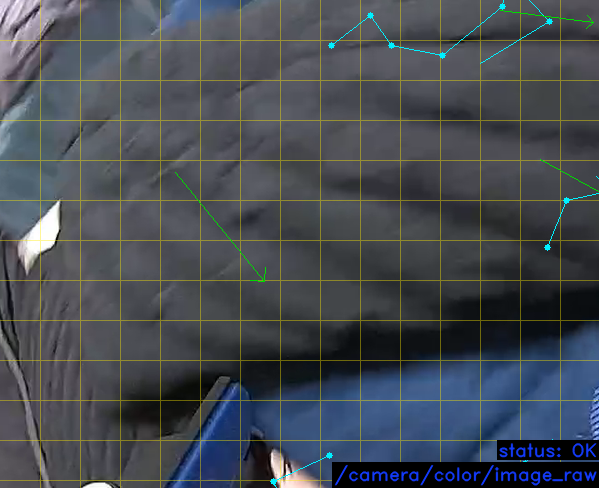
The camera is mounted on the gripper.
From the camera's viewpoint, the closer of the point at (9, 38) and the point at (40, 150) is the point at (9, 38).
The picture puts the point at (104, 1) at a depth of 83.8 cm.
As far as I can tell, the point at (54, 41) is 85.3 cm from the camera.
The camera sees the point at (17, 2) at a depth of 85.6 cm.
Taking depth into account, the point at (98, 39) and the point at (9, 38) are 17.1 cm apart.
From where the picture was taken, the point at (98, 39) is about 89.6 cm away.
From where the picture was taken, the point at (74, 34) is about 86.4 cm away.
